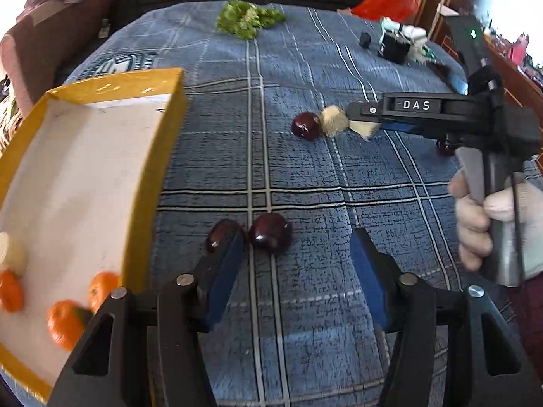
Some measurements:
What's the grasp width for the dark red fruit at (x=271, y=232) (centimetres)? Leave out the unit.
2.8
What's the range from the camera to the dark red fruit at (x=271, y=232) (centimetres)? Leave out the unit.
15.1
